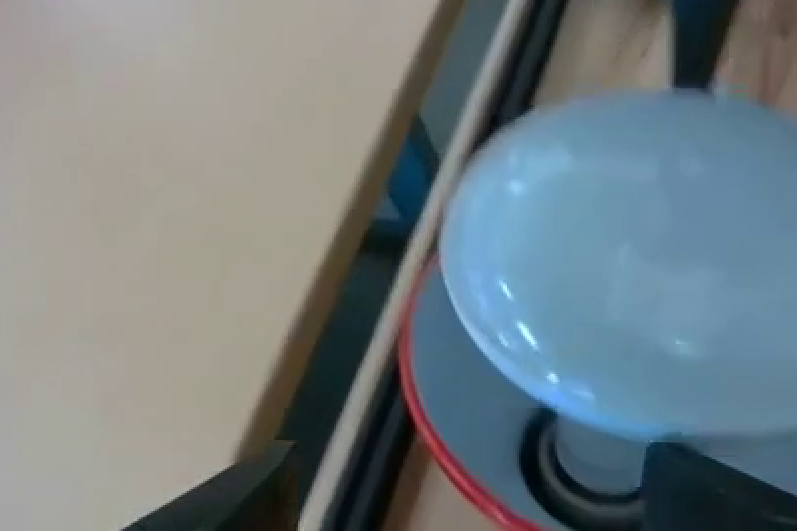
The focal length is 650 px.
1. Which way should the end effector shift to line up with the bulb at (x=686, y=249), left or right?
From what I can see, right.
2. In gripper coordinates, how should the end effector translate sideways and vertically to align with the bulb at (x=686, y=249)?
It's 39 mm to the right and 34 mm up in the gripper's frame.
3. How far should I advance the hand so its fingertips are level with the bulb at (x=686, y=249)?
Close to 21 mm.
